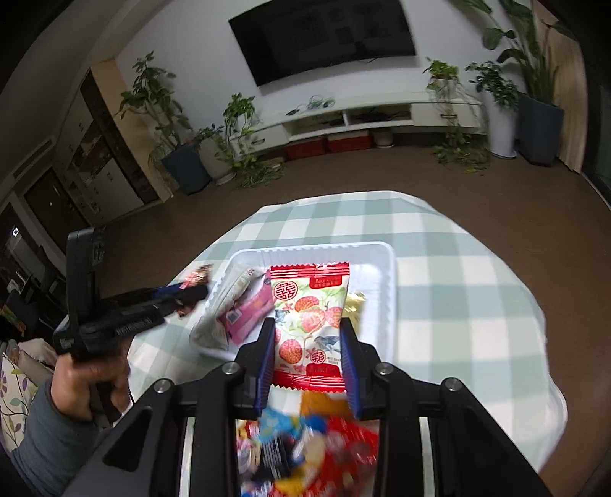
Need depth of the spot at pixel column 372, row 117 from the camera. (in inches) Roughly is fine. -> about 58in
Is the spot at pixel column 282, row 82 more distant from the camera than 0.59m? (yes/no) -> yes
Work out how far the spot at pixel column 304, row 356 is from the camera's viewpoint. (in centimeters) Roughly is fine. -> about 11cm
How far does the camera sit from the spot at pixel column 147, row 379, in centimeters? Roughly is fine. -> about 30cm
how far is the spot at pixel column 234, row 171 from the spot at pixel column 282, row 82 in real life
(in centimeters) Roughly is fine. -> about 93cm
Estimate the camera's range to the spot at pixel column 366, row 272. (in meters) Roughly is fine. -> about 0.33m
